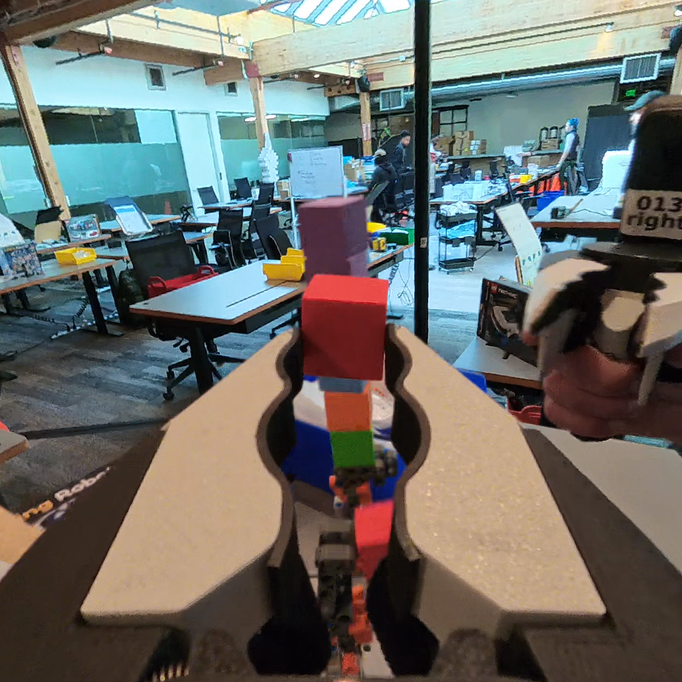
The spot at pixel (533,611) lies at roughly 5.9 cm from the camera.
Along the camera's viewing axis, the spot at pixel (637,317) is 27.4 cm out.
The camera sees the spot at pixel (237,485) at a depth of 8.0 cm.
